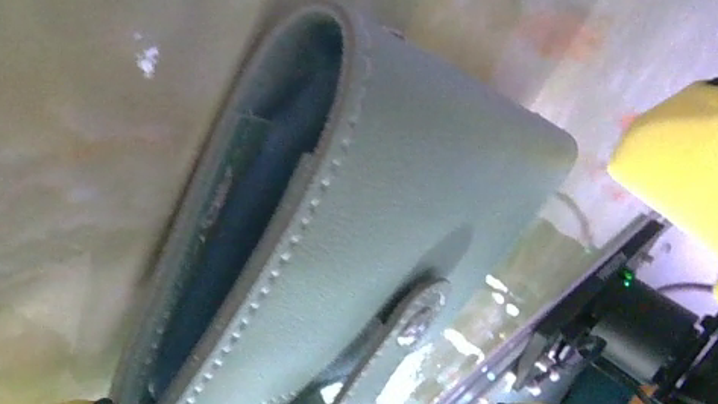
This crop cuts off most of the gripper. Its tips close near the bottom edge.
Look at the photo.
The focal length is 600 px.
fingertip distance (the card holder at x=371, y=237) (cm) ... 3
